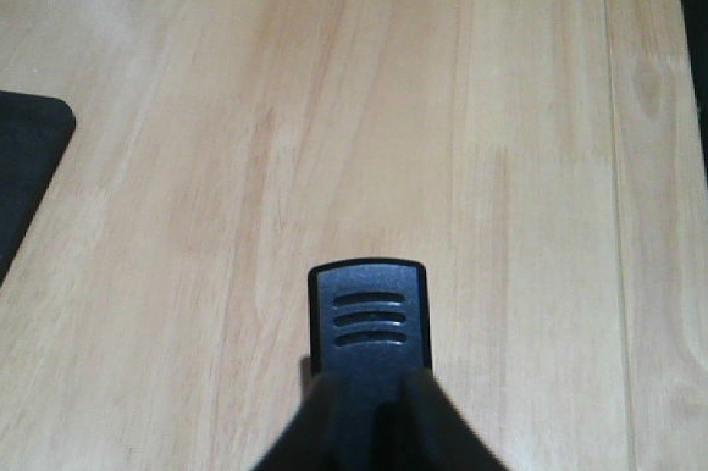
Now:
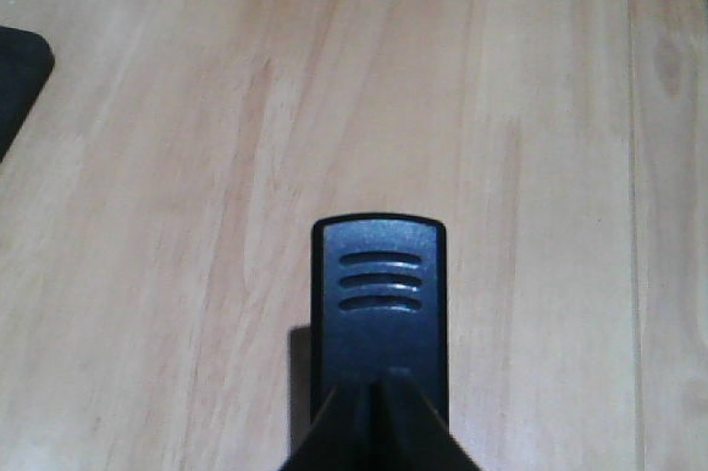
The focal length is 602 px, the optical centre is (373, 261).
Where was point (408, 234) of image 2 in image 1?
[392, 276]
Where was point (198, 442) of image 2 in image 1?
[221, 466]
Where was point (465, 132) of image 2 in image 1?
[456, 163]
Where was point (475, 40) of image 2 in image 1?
[462, 76]
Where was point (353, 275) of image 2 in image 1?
[345, 314]
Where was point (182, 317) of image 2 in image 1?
[202, 352]
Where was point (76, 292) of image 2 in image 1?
[106, 333]
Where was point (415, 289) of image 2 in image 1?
[401, 324]
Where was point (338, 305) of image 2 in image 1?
[334, 342]
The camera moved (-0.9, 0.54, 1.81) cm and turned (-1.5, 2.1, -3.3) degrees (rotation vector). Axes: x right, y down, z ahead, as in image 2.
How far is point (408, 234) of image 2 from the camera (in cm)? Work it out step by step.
In image 1: (392, 276)
Lens distortion: small
Corrected for the turn = (392, 276) rotated by (1.5, -2.1, 3.3) degrees = (369, 261)
Disparity in x = 369 - 408 = -39 px
Pixels from centre = 369 - 373 = -4 px
Depth = (focal length * move right - pixels from centre * move ahead) / disparity = (602 * (-0.9) - (-4) * 1.81) / (-39) = (-541.8 - (-7.24)) / (-39) = -534.56 / (-39) = 13.7 cm
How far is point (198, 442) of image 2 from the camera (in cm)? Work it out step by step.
In image 1: (221, 466)
Lens distortion: small
Corrected for the turn = (221, 466) rotated by (1.5, -2.1, 3.3) degrees = (188, 441)
Disparity in x = 188 - 198 = -10 px
Pixels from centre = 188 - 373 = -185 px
Depth = (focal length * move right - pixels from centre * move ahead) / disparity = (602 * (-0.9) - (-185) * 1.81) / (-10) = (-541.8 - (-334.85)) / (-10) = -206.95 / (-10) = 20.7 cm
